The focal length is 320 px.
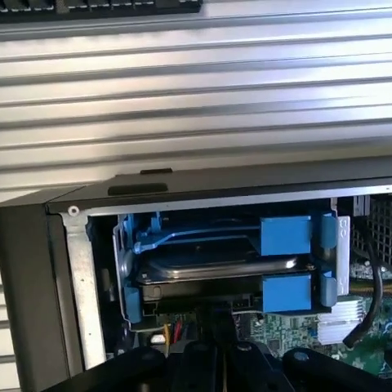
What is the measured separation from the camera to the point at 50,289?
152mm

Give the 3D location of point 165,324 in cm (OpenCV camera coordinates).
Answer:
(-1.6, 6.8, 16.7)

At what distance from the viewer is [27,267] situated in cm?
15.0

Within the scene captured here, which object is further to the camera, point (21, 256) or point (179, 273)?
point (179, 273)

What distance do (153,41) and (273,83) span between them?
122 millimetres

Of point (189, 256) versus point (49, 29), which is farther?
point (49, 29)

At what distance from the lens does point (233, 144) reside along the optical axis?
323mm

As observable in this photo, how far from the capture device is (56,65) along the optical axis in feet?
0.99

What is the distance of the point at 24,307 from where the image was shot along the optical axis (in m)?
0.15

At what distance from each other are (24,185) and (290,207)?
0.865 feet

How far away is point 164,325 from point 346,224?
0.11 metres

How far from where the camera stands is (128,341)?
0.20m

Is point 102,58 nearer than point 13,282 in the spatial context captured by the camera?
No

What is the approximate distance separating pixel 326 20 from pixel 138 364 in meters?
0.34

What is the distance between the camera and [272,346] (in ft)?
1.08

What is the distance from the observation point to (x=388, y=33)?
1.037 ft

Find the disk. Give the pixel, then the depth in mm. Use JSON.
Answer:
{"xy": [226, 264], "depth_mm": 179}

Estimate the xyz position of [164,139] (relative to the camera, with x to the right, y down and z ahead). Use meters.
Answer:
(-0.031, -0.055, 0.319)
